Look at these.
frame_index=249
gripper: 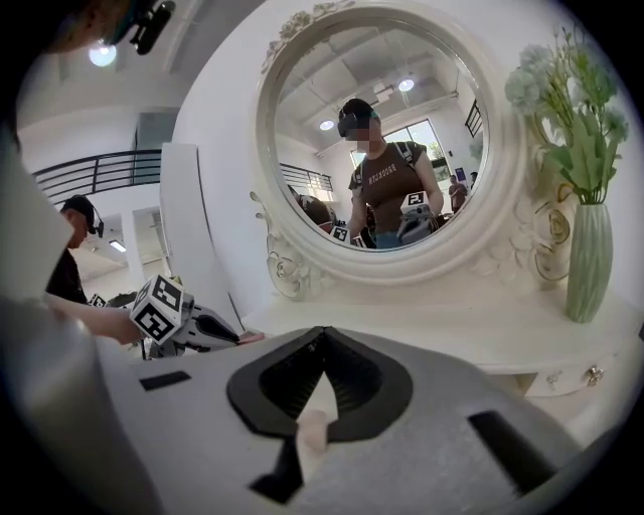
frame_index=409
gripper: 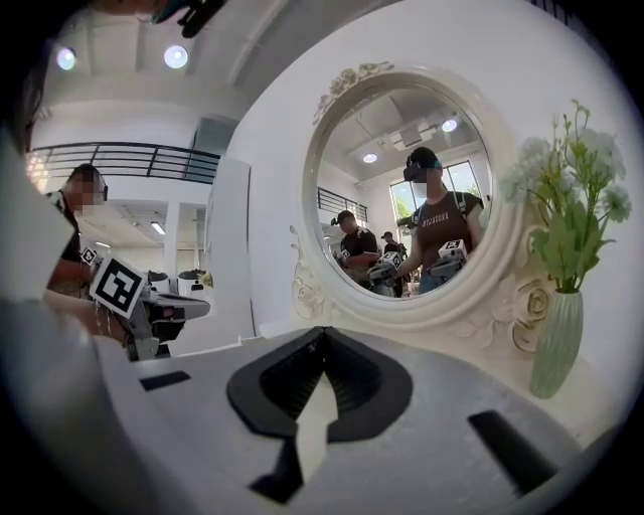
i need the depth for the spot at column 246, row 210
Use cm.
about 104.1 centimeters
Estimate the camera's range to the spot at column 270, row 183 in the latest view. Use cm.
about 77.1 centimeters
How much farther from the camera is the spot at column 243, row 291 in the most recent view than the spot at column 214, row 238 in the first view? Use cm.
15.4 centimeters
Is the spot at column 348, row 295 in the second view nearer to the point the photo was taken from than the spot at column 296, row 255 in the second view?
yep
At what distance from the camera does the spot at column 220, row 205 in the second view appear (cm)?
about 91.9 centimeters
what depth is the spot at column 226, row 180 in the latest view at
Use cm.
about 96.7 centimeters
